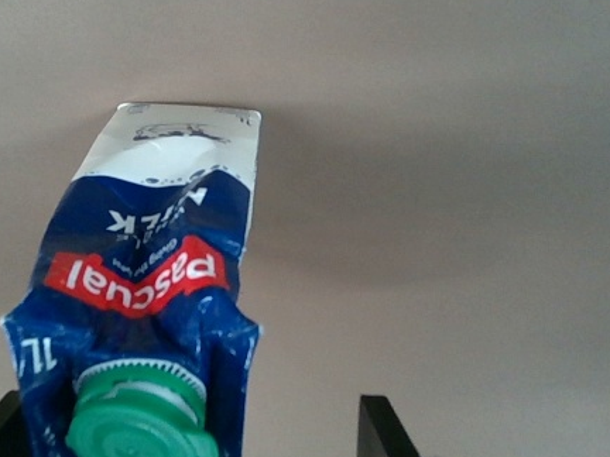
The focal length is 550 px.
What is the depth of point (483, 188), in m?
0.29
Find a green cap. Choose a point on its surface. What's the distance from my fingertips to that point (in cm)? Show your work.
Where the fingertips would meet: at (203, 408), depth ~ 16.4 cm
Green cap: at (137, 429), depth ~ 11.2 cm
Forward = object depth - fingertip depth = 11.2 - 16.4 = -5.2 cm
Right of the fingertips ~ -1.0 cm
Down from the fingertips ~ -1.5 cm
Distance = sqrt(forward**2 + right**2 + down**2) = sqrt((-5.2)**2 + (-1.0)**2 + (-1.5)**2) = 5.5 cm
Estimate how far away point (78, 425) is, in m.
0.11
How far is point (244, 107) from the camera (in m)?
0.28
